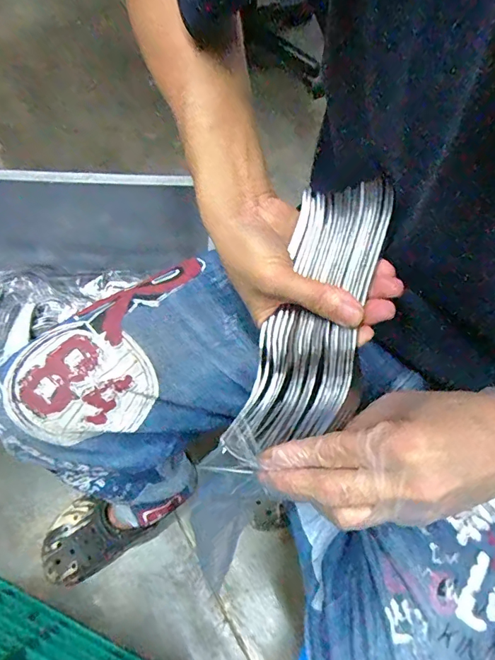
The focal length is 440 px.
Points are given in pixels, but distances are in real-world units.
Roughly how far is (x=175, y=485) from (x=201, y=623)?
0.267 metres

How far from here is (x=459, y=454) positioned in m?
0.242

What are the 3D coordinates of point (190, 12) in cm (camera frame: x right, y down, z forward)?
(-4.0, -22.2, 30.9)

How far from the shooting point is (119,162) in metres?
1.258

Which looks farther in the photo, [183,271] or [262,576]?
[262,576]

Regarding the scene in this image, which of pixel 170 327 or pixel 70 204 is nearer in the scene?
pixel 170 327

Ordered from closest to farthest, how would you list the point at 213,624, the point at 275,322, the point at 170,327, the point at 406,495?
the point at 406,495 < the point at 275,322 < the point at 170,327 < the point at 213,624

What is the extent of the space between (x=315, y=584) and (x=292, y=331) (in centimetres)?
32.4

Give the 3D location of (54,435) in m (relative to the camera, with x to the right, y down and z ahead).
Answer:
(-0.155, 0.085, 0.355)

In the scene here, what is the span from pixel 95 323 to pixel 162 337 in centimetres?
5.9

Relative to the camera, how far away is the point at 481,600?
39.7 centimetres

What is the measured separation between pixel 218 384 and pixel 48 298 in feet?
1.941

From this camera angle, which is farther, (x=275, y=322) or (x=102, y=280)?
(x=102, y=280)

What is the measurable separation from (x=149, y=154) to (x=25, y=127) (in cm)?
37.6

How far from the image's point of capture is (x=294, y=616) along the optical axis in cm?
76.1

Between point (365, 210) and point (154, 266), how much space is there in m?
0.656

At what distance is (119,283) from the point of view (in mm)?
884

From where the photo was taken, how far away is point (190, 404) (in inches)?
15.75

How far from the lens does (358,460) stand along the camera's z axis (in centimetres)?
24.9

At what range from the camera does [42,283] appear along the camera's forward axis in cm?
88.5

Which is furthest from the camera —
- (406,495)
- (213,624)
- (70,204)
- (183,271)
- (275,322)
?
(70,204)

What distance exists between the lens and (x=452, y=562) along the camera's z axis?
39.9 cm

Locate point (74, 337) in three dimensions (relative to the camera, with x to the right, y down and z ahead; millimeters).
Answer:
(-146, 6, 373)
